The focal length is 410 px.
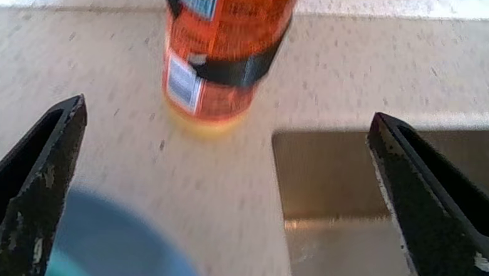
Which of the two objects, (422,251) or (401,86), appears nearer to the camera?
(422,251)

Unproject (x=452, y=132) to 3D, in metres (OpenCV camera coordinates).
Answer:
(0.145, -0.004, 0.308)

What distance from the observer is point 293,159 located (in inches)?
10.67

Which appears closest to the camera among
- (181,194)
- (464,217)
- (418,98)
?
(464,217)

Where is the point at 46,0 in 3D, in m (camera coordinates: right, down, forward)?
(-0.133, -0.093, 0.257)

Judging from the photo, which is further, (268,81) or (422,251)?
(268,81)

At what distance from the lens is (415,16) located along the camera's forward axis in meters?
0.34

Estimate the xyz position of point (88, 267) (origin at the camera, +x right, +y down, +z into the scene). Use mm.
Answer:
(-73, 61, 184)

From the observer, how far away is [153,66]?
0.26 metres

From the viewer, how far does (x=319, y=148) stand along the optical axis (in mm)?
286

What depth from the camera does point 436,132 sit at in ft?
0.99

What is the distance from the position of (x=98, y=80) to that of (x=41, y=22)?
0.06 m

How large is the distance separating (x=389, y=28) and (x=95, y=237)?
0.27 metres

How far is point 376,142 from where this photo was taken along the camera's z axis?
0.394 ft

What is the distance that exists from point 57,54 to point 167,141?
0.306 feet

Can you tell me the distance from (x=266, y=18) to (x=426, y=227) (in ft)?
0.35

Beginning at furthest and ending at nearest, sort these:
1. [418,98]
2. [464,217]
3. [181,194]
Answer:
[418,98], [181,194], [464,217]

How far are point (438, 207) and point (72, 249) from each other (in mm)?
160

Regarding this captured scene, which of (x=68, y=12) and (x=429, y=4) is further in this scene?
(x=429, y=4)

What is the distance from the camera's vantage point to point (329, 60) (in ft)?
1.00

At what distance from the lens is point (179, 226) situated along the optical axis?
8.61 inches

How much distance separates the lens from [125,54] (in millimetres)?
262
